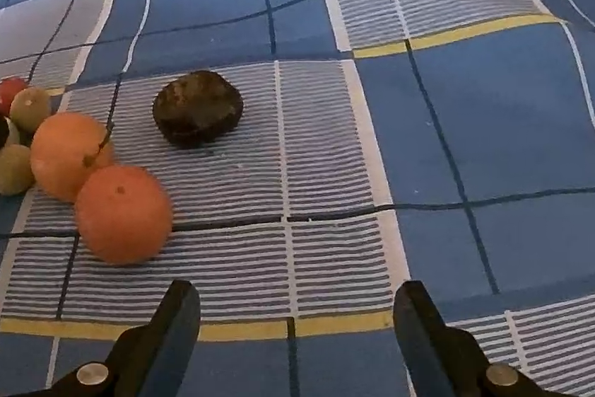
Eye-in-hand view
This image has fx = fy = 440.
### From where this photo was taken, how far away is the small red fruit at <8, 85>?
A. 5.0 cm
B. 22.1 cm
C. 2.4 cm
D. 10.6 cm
B

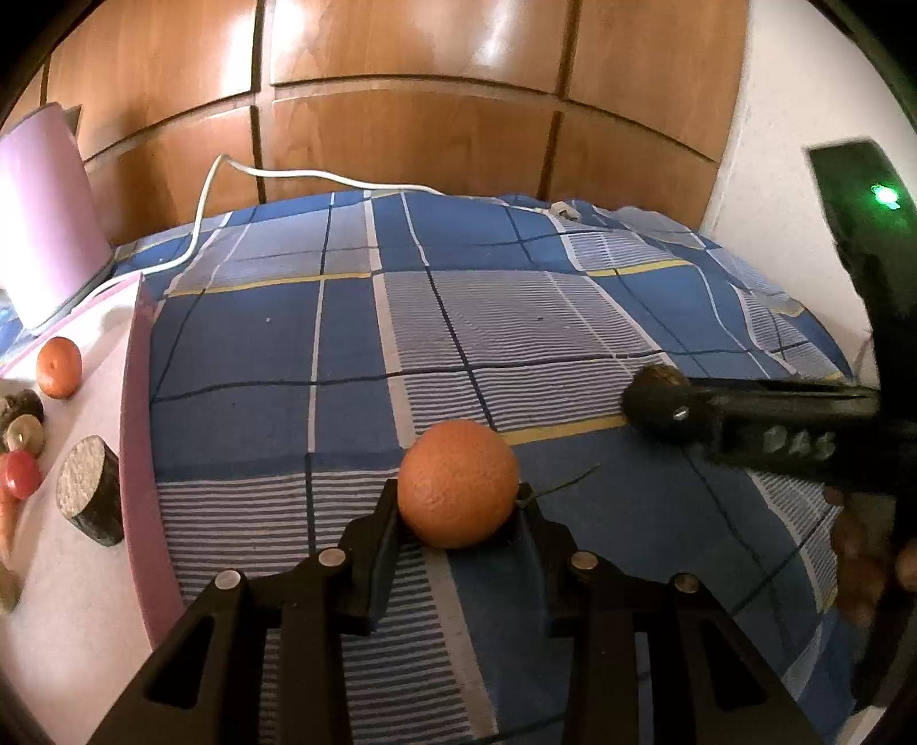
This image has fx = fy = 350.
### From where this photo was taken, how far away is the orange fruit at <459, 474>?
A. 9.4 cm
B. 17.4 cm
A

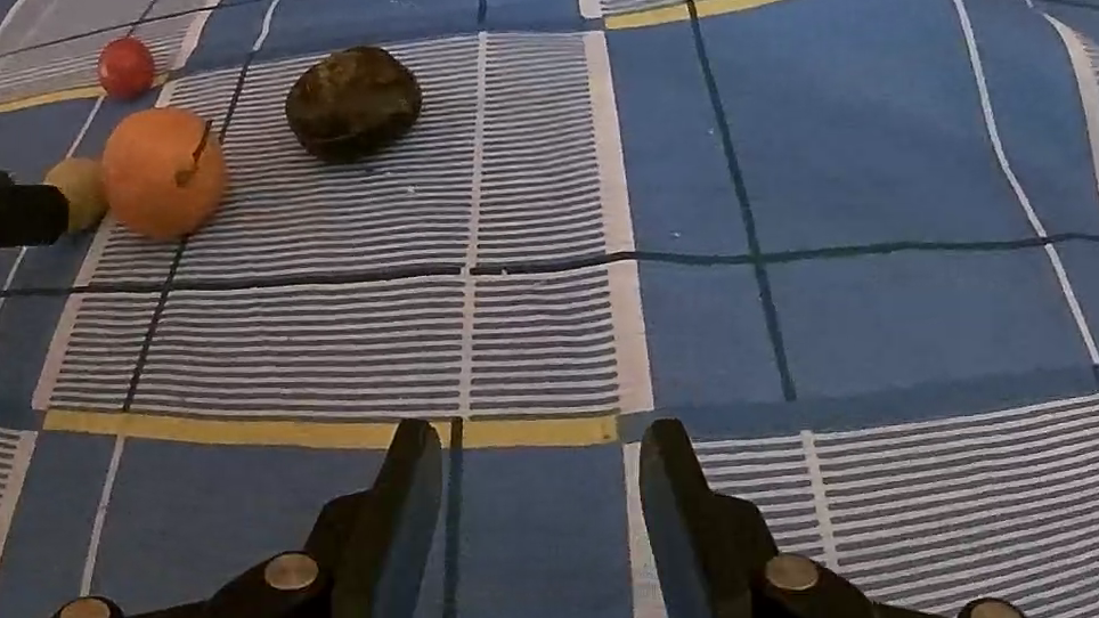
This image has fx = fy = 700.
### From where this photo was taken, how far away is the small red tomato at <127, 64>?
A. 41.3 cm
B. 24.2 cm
B

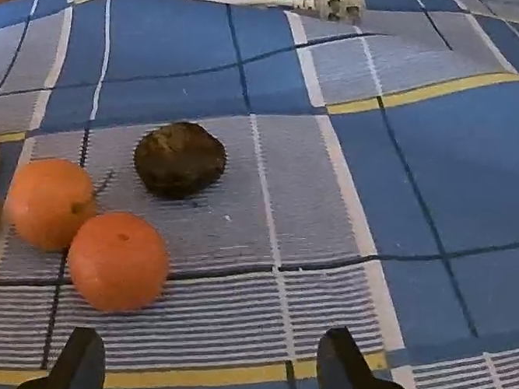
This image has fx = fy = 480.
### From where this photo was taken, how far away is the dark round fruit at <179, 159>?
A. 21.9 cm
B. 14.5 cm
A

